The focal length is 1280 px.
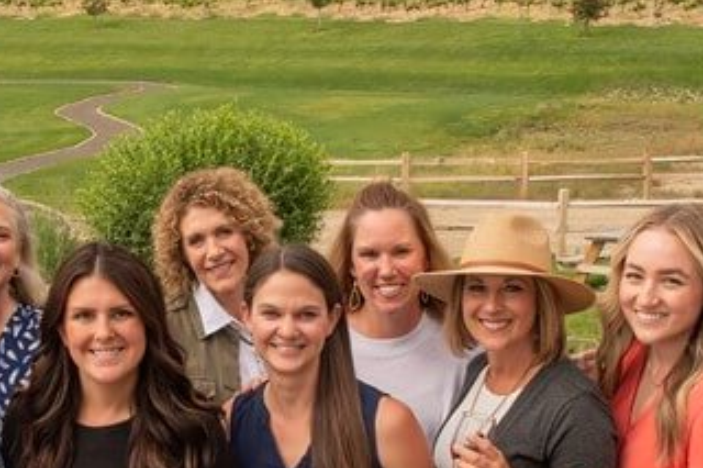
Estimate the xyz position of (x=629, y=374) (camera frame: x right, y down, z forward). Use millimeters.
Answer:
(668, 342, 3124)

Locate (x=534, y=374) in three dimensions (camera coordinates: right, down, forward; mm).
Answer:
(433, 335, 3051)

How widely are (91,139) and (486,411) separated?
2838 cm

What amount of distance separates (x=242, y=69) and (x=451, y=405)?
1743 inches

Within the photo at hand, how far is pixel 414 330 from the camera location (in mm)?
3550

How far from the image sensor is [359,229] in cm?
353

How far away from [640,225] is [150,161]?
26.4 feet

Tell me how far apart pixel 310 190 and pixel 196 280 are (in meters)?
7.51

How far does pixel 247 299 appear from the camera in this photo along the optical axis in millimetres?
3034

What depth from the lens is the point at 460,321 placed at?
341 centimetres

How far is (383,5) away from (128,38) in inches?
490

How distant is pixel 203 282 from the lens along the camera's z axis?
399 cm

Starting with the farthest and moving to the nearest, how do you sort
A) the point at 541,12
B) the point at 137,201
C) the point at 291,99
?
the point at 541,12 → the point at 291,99 → the point at 137,201

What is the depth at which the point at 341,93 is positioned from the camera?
3957 cm

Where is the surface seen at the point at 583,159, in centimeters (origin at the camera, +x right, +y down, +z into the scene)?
(450, -142, 2572)

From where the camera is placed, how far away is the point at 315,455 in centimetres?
283

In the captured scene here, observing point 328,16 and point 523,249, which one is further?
point 328,16

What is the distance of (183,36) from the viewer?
55270 mm

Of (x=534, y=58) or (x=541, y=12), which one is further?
(x=541, y=12)

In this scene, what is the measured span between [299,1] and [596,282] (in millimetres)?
50069

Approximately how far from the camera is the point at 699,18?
5542cm

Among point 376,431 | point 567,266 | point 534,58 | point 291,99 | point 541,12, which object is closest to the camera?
point 376,431

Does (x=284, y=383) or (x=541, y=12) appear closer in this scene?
(x=284, y=383)
